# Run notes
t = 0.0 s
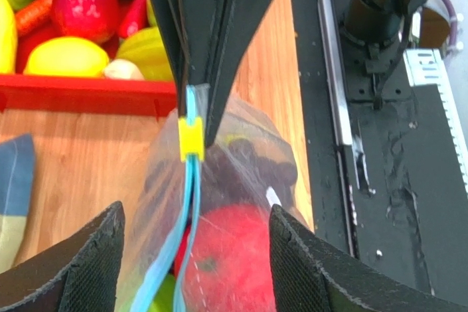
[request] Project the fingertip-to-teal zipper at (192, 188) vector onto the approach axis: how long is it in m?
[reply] ~0.028m.
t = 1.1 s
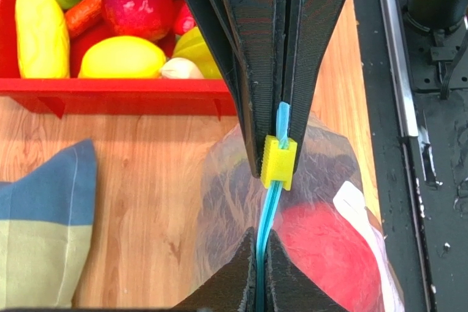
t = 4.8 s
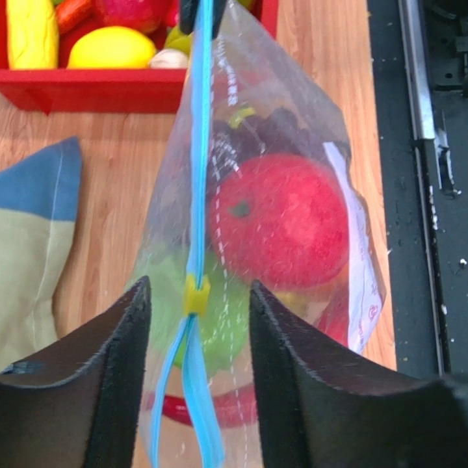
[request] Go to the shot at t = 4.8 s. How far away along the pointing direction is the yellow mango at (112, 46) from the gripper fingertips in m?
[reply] ~0.304m.
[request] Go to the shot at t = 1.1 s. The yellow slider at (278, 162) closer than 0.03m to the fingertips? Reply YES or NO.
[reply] NO.
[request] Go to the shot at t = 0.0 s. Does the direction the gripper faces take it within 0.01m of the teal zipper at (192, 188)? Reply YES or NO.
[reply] NO.
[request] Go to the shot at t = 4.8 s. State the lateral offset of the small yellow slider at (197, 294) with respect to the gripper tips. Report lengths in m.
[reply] 0.001m to the left.
